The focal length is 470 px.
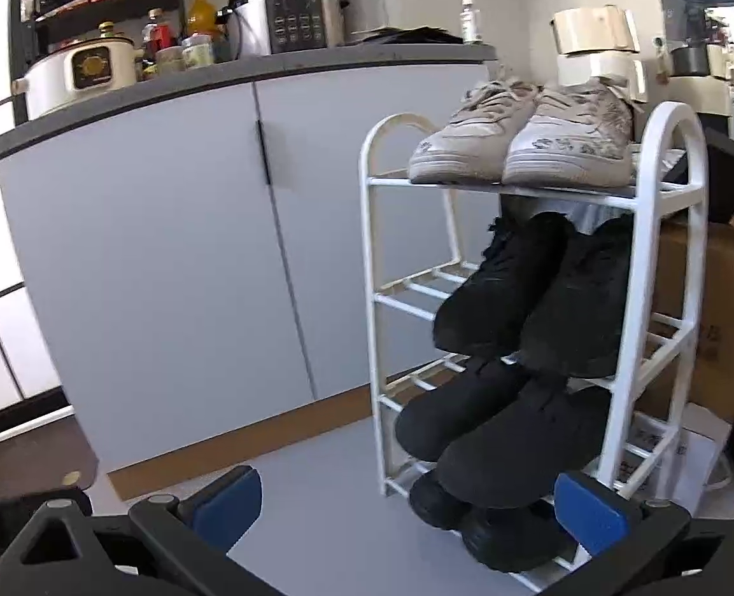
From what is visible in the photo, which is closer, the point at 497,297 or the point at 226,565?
the point at 226,565

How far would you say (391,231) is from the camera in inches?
35.16

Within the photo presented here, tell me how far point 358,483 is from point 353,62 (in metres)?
0.773

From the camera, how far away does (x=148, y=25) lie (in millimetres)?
898

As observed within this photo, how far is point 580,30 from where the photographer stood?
33.39 inches

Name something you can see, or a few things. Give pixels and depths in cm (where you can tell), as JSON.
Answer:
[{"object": "sneakers", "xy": [524, 138], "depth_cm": 35.9}, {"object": "rack", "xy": [659, 287]}, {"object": "cardboard box", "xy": [710, 312], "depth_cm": 61.7}]

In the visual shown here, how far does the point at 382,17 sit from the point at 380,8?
0.083 feet

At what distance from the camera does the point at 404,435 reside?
0.567 metres

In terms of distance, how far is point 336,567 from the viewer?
2.147 feet

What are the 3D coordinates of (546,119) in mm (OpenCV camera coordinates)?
(156, -166, 383)

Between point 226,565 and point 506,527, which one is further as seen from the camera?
point 506,527

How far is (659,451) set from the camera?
0.472 metres

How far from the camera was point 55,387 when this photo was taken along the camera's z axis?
3.907ft

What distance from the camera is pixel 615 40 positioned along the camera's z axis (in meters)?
0.820

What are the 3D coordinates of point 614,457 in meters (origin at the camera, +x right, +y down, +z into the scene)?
(0.213, 0.134, 0.351)

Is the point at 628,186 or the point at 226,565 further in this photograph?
the point at 628,186

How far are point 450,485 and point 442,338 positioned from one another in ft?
0.525

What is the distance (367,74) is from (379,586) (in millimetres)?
858
